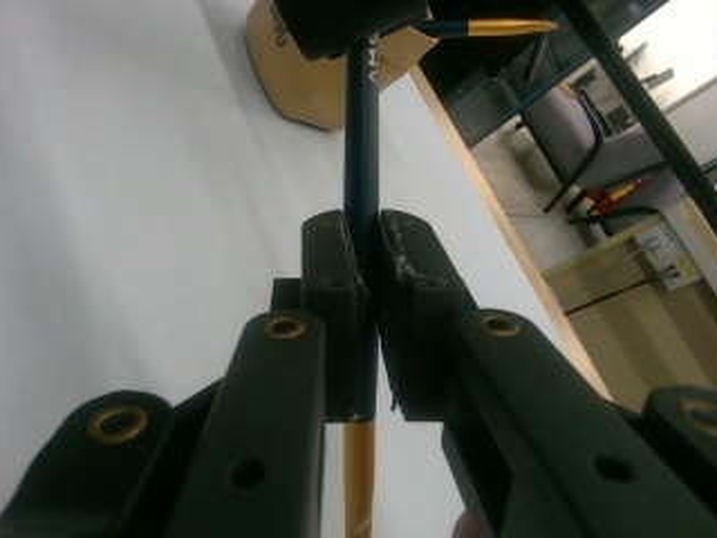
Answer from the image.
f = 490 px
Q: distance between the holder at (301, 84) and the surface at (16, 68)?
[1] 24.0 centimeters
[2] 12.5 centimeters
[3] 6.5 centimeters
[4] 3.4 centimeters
[2]
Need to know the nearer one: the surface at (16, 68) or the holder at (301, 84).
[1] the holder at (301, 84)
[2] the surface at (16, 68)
[2]
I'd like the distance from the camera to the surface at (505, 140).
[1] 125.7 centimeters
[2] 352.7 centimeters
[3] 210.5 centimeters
[2]
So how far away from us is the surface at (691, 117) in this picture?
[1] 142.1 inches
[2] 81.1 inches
[1]
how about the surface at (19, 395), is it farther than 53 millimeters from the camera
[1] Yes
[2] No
[1]
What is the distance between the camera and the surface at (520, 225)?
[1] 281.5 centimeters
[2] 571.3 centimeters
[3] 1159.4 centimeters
[1]
